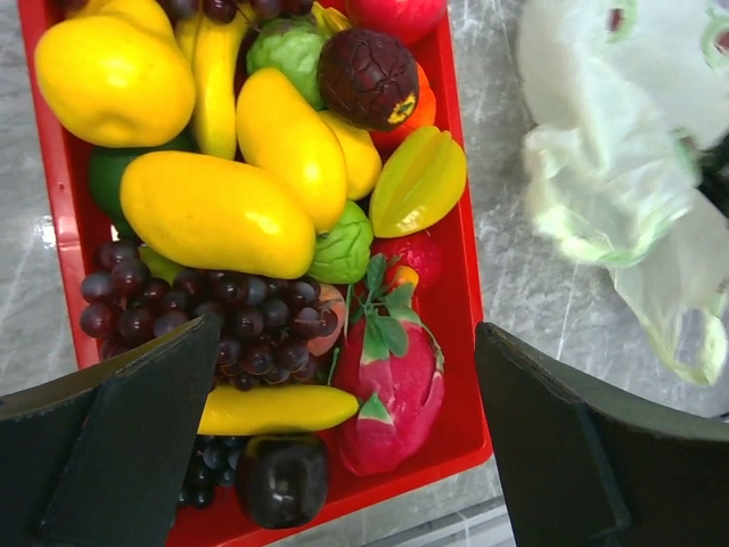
Q: Measuring how far the red apple at (x=408, y=19) is from the yellow fruit at (x=211, y=213), with the tape's end hooked on the yellow fruit at (x=211, y=213), which way does the tape run across the photo: right or left?
A: right
Q: If the yellow mango at (x=362, y=160) slides left in the image, does the sideways gap between it and the yellow fruit at (x=211, y=213) get smaller?
A: yes
Q: Picture a shutter sliding up over the image from the bottom. Which gets covered first: the yellow mango at (x=362, y=160) or the red apple at (x=408, y=19)?
A: the yellow mango
